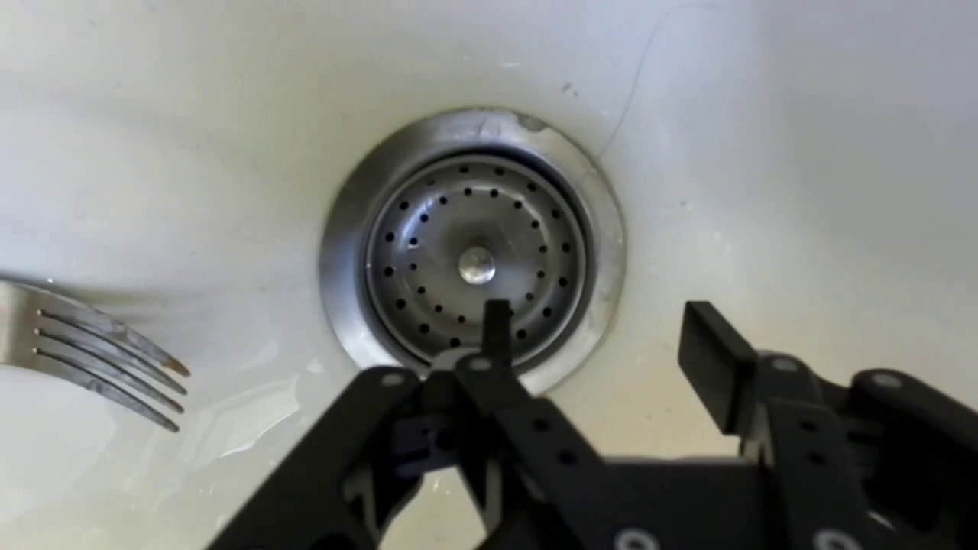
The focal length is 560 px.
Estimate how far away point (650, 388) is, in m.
0.226
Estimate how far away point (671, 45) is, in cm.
19.1
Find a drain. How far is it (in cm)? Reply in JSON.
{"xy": [474, 216], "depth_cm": 19.8}
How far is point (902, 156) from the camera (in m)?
0.224
